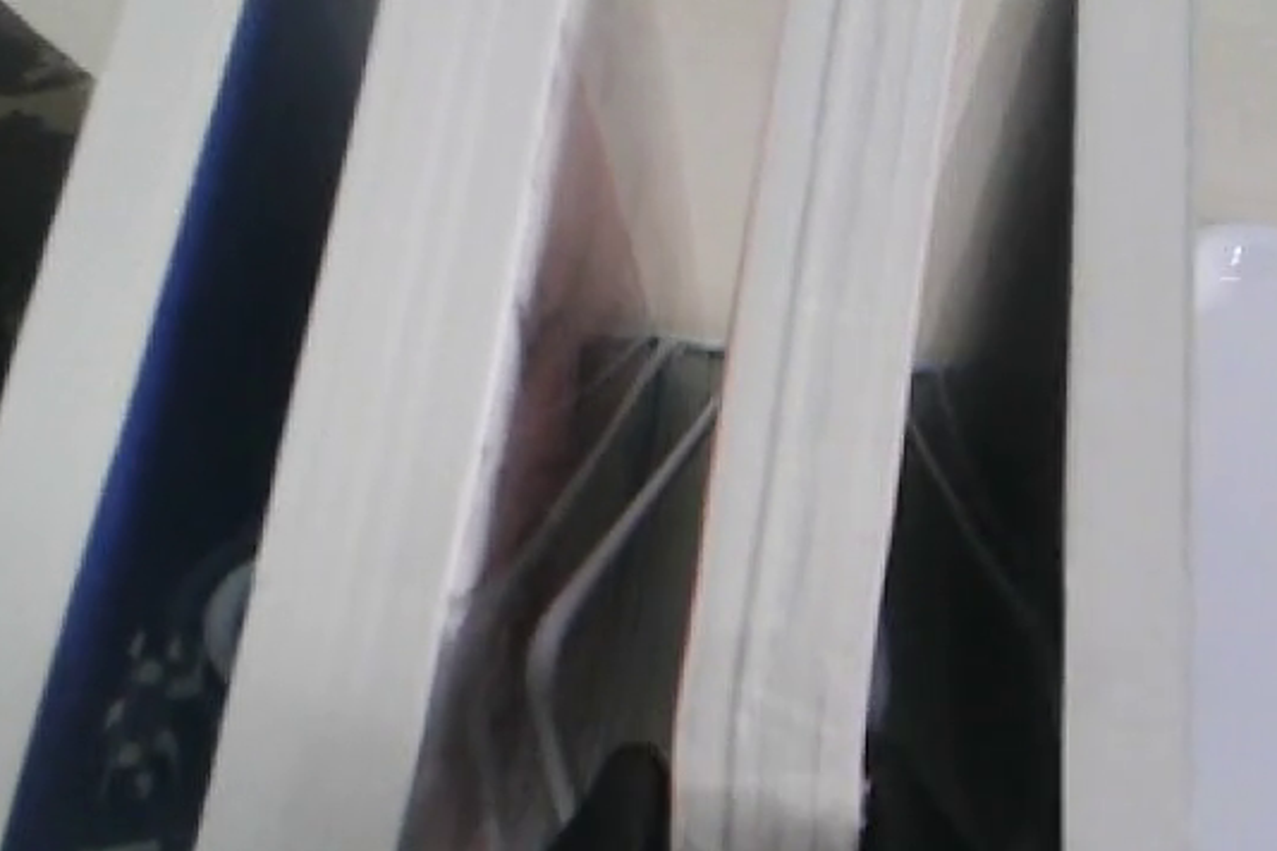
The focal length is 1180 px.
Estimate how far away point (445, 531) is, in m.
0.10
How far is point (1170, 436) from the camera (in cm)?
9.8
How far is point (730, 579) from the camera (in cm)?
9.6
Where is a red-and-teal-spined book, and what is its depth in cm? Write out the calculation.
Location: (787, 474)
Endpoints: (702, 558), (880, 577)
Size in the image = √((880 − 702)² + (577 − 558)²) = 179 px
Real size ≈ 1.5 cm
Depth = focal length × real size / size in the image = 1180 × 1.5 / 179 = 9.9 cm
